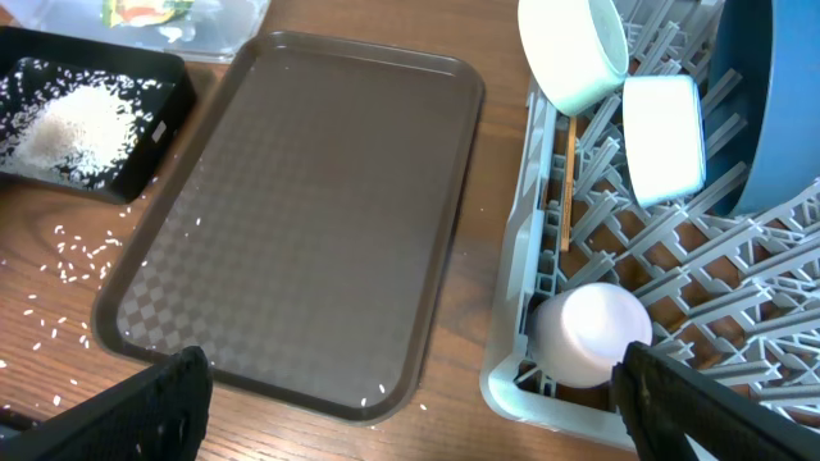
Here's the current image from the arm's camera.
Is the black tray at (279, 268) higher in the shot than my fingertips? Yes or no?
Yes.
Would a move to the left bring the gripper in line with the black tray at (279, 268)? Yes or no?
Yes.
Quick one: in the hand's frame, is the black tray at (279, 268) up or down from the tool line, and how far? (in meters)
0.127 m down.
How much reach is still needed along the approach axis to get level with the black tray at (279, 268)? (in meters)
0.271 m.
